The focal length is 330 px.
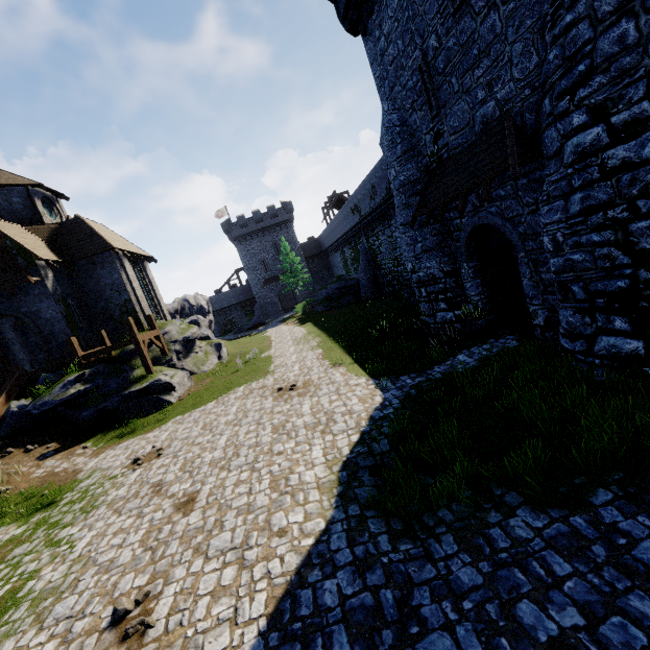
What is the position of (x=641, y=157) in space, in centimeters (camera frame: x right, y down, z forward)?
(544, -289, 575)

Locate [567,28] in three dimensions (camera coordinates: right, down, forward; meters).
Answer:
(4.67, -5.71, 6.44)

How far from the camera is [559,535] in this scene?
445cm

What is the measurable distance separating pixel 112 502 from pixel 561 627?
994cm

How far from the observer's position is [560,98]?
688 cm

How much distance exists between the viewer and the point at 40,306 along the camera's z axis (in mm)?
19203

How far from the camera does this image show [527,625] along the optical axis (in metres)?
3.57

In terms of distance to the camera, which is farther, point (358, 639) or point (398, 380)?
point (398, 380)

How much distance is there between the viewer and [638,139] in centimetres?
575

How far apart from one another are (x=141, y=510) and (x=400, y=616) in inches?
263

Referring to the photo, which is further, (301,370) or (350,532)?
(301,370)

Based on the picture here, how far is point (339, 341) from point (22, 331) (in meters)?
26.1

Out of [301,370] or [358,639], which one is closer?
[358,639]

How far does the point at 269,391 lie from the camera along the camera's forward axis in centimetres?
1383

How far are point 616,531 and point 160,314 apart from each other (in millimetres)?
28199

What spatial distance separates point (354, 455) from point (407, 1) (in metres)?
14.0

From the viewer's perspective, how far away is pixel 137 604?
5.17m

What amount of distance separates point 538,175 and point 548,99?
1.78 meters

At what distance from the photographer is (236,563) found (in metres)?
5.37

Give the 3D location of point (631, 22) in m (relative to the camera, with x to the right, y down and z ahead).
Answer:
(5.14, -5.07, 5.59)

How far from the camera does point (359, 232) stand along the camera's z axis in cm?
3546

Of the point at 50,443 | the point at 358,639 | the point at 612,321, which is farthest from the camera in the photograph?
the point at 50,443

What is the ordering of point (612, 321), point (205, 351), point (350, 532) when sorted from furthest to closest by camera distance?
point (205, 351)
point (612, 321)
point (350, 532)
